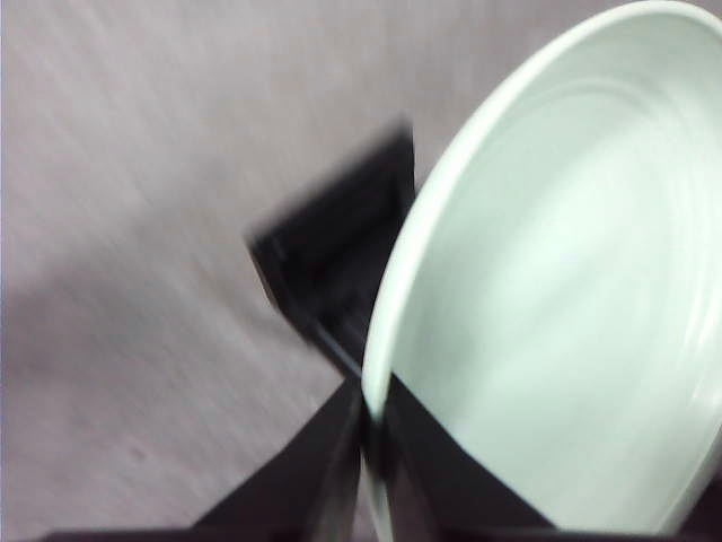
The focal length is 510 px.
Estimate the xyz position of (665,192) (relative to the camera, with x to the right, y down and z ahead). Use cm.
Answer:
(11.0, -2.9, 19.1)

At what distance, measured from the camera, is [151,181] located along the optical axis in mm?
369

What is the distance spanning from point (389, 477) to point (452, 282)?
6.0 centimetres

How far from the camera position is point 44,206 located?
0.36m

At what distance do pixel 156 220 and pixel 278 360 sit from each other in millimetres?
135

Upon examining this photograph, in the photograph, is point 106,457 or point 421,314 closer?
point 421,314

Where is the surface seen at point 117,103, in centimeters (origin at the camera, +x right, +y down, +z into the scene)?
(-19.5, -12.9, 39.6)

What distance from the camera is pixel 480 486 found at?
0.07 metres

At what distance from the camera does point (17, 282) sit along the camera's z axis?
33.3 cm

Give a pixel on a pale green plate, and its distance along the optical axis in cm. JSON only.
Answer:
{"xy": [564, 317], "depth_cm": 17.7}

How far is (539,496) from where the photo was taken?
0.589 feet

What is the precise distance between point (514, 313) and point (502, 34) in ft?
1.09

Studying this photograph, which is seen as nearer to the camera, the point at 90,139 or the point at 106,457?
the point at 106,457

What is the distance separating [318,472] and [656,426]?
0.607 ft

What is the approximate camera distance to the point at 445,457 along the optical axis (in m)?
0.08

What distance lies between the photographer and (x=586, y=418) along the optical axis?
19.1 cm

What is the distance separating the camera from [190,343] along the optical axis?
0.32 m

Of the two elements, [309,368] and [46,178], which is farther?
[46,178]
